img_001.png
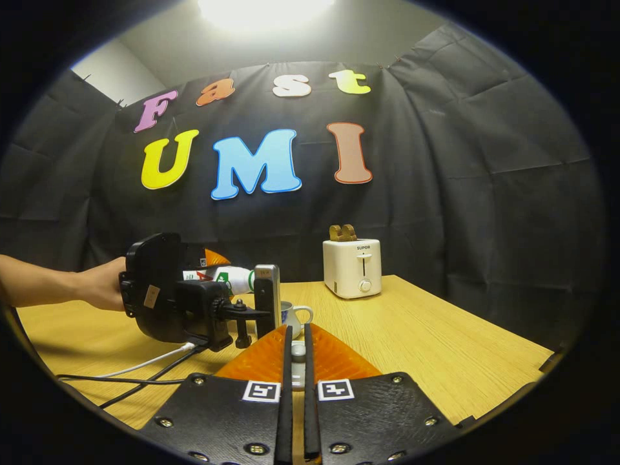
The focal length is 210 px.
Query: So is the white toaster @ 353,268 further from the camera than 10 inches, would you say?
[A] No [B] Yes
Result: B
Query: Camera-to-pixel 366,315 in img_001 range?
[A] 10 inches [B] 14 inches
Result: B
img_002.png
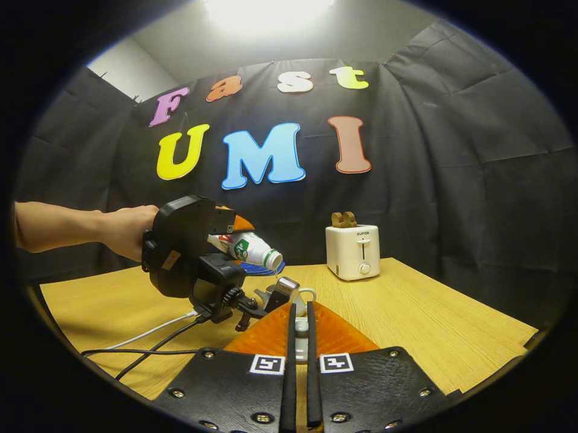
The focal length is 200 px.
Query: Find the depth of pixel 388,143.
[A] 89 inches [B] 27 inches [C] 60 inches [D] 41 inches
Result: B
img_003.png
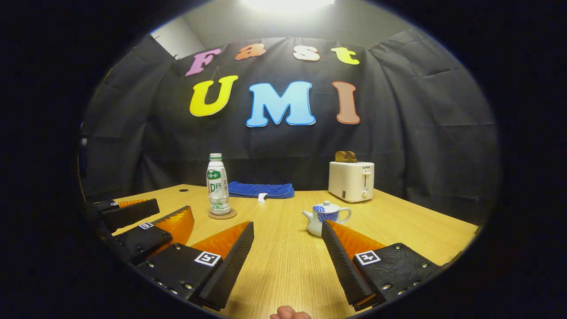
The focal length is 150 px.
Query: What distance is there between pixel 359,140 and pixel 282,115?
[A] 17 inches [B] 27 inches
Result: A
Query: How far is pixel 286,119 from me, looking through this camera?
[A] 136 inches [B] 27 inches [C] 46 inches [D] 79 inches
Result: B
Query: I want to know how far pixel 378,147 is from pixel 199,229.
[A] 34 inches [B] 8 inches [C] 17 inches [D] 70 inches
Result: A
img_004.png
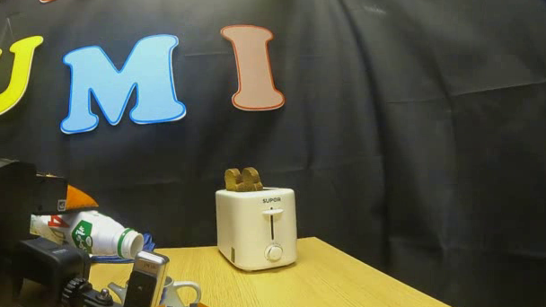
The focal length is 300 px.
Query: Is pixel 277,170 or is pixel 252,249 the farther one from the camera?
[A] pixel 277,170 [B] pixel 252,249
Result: A
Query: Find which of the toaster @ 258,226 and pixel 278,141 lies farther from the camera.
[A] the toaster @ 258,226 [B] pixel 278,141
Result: B
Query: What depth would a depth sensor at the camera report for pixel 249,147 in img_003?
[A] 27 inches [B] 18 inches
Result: A
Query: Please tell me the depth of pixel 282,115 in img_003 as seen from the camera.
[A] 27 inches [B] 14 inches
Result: A
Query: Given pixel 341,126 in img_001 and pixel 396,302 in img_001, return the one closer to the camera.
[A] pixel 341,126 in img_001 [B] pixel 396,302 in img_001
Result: B
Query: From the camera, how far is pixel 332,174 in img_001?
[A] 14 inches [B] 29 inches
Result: B
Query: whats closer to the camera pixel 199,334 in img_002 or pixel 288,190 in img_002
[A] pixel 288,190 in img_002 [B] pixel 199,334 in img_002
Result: B
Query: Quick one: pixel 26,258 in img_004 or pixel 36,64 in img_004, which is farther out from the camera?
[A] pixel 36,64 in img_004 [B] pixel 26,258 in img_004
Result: A
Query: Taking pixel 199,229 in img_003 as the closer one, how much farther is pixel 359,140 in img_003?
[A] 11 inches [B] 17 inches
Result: B
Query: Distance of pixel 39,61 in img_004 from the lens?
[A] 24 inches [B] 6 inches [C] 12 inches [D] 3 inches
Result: A
